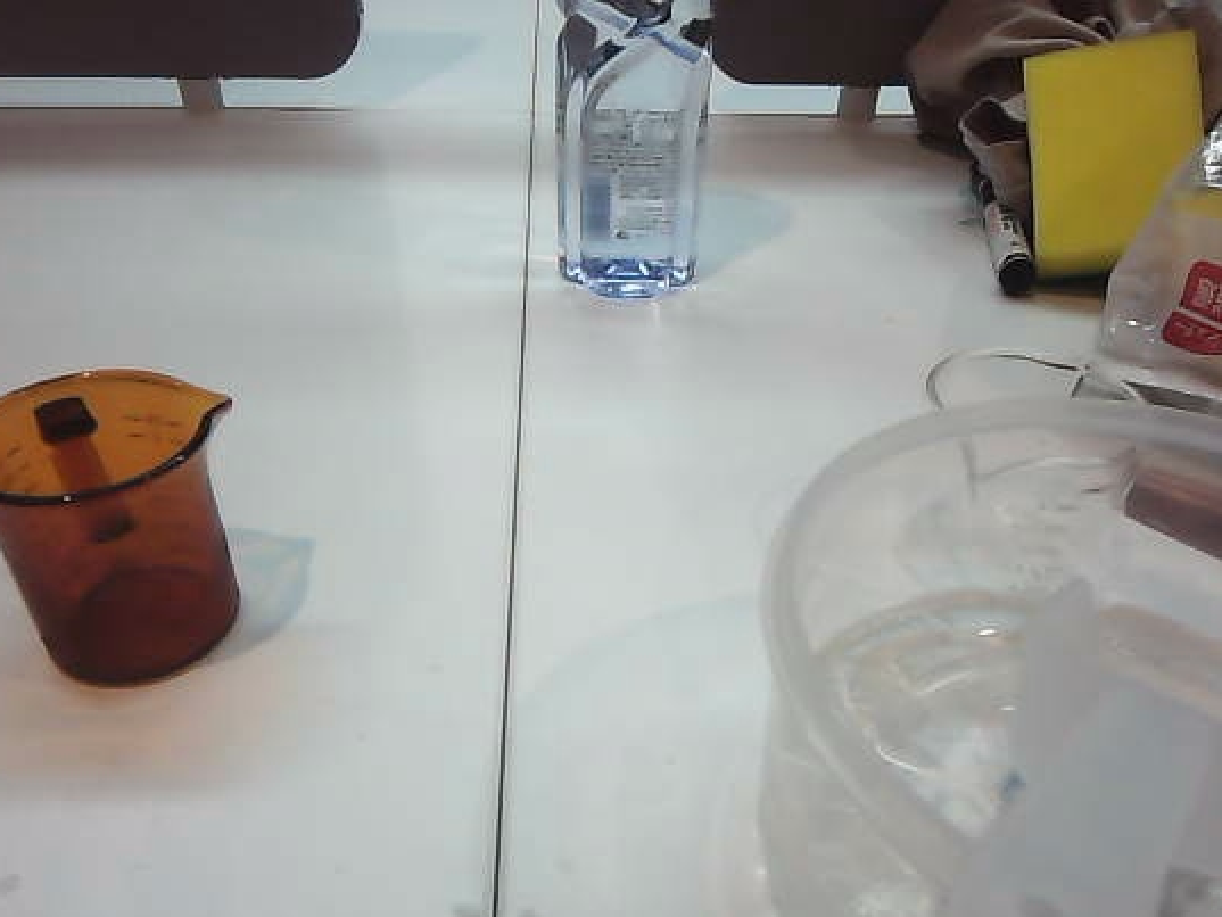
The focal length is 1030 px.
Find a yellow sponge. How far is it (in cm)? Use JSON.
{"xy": [1111, 137], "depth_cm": 44.4}
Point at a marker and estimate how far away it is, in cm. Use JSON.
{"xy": [1000, 228], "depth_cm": 48.3}
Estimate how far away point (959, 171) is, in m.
0.580
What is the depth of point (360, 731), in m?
0.258
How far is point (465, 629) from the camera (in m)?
0.287
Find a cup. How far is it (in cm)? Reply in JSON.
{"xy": [101, 535], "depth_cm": 23.6}
